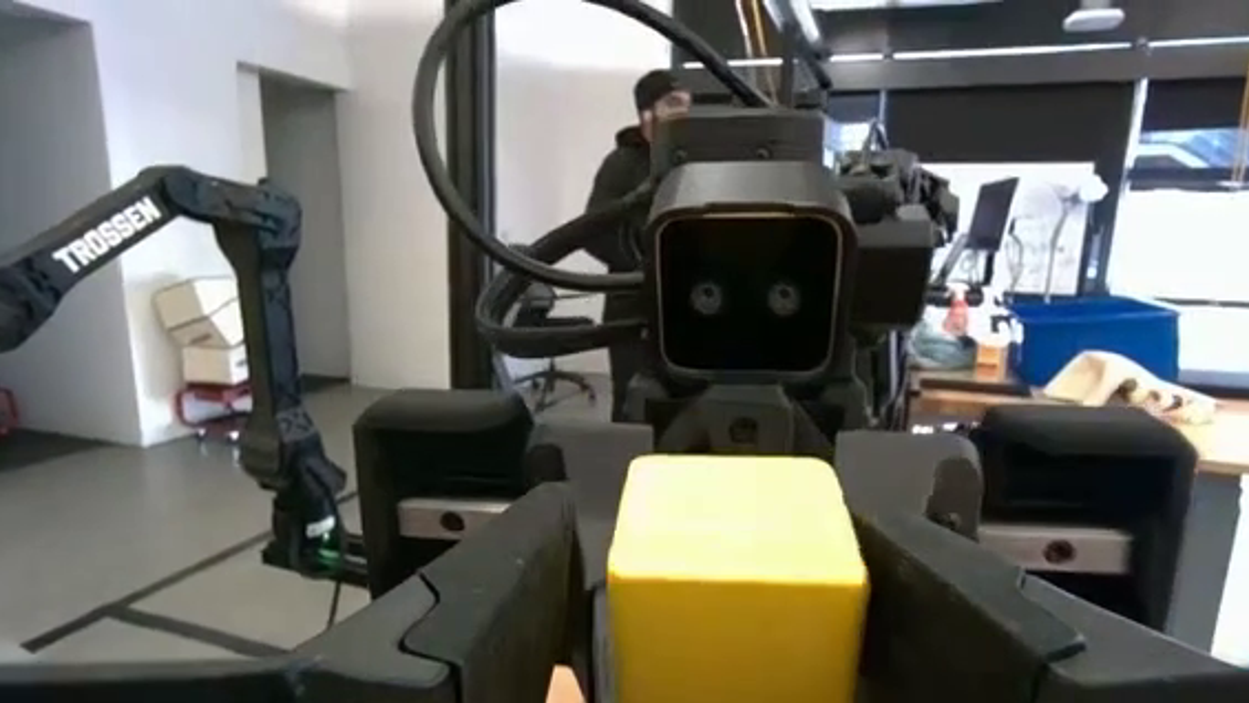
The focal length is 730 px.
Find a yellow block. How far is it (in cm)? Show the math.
Pixel: (735, 560)
Edges: (611, 625), (861, 625)
Size in the image = 861 - 611 = 250 px
True size: about 2.9 cm
Depth = focal length * true size / size in the image = 730 * 2.9 / 250 = 8.5 cm
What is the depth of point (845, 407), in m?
0.186
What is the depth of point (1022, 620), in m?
0.066
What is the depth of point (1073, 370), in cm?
190.7
